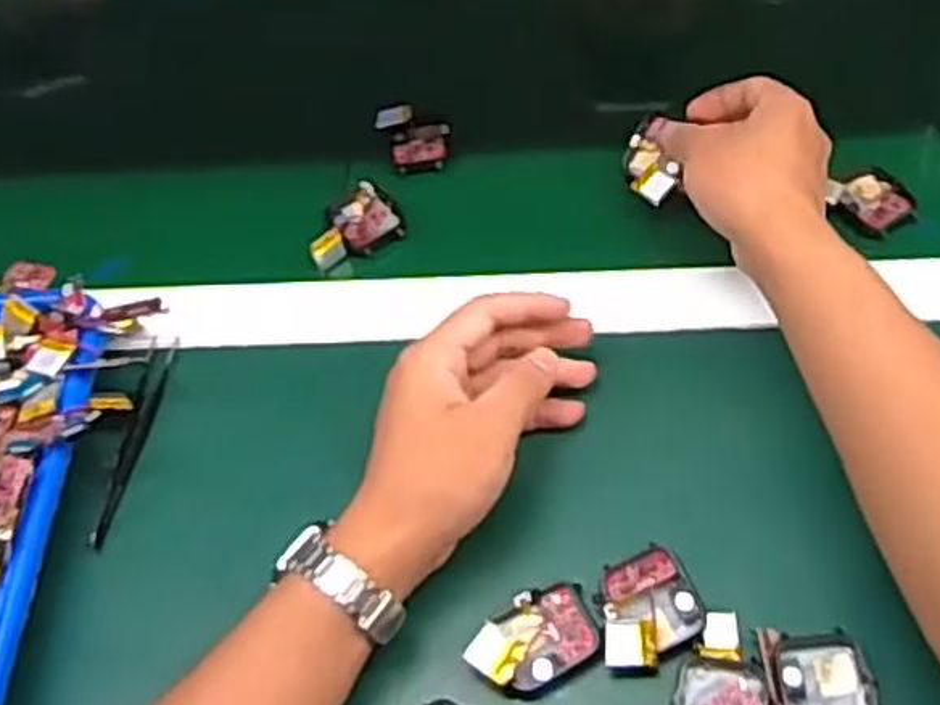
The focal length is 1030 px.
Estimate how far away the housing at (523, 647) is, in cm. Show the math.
Opposite edges: (478, 676), (586, 599)
Real size ≈ 5.7 cm
Size in pixels = √((586 − 478)² + (676 − 599)²) = 133 px
Distance from the camera = focal length × real size ÷ size in pixels = 1030 × 5.7 ÷ 133 = 44.1 cm
